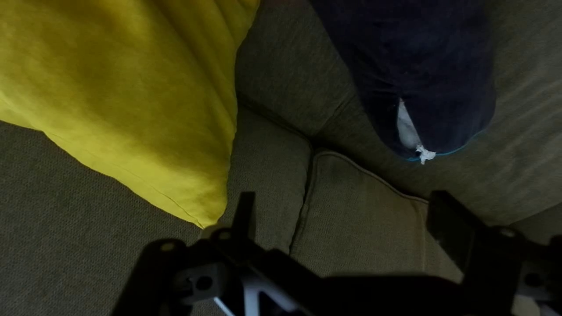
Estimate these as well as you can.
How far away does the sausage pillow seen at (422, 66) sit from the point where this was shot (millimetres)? Roughly 364 mm.
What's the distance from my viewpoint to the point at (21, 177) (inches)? Roughly 14.6 in.
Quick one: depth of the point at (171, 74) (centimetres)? Roughly 29.7 cm.
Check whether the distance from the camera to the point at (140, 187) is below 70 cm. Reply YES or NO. YES.
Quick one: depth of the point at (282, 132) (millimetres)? Roughly 567 mm.
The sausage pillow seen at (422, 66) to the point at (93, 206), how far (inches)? Roughly 16.4 in.
